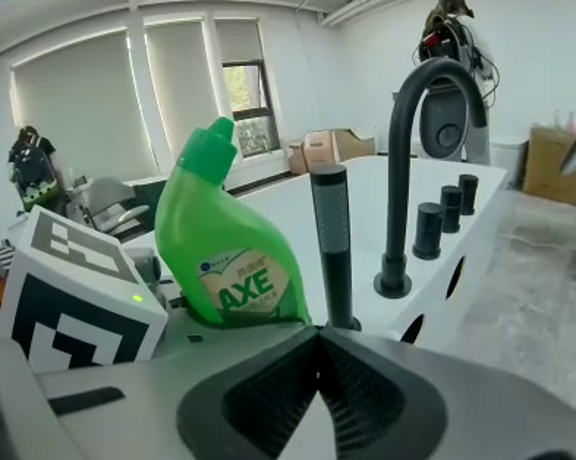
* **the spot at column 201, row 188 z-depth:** 11cm
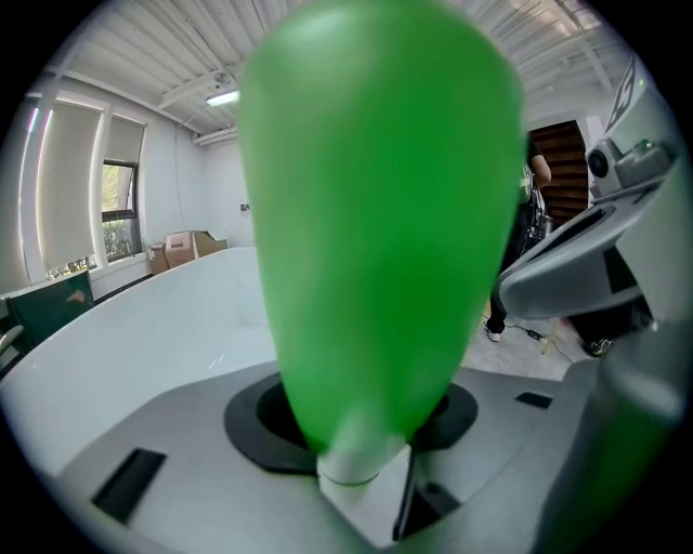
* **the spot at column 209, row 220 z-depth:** 273cm
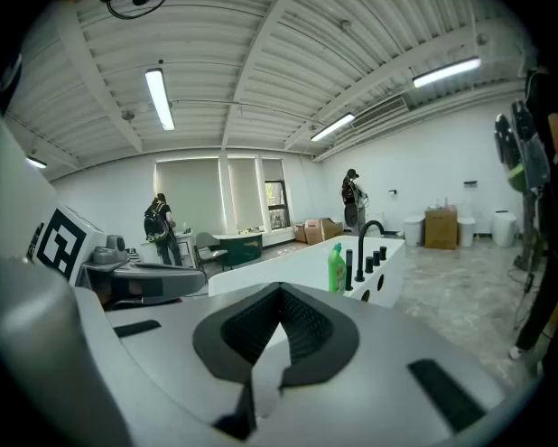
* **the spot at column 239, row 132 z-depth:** 261cm
